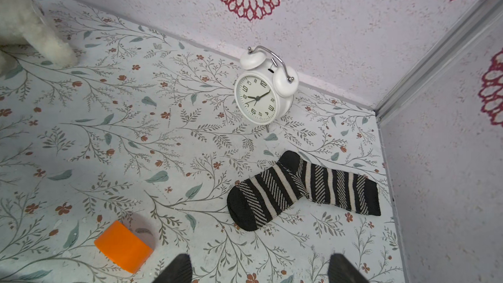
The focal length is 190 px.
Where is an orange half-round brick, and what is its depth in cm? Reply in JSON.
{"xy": [119, 244], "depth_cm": 23.6}
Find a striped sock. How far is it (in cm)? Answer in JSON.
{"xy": [266, 194], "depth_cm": 34.9}
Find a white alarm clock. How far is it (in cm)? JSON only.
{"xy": [266, 85], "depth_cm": 35.3}
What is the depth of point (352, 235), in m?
0.354
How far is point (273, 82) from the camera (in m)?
0.331
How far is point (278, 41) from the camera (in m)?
0.521
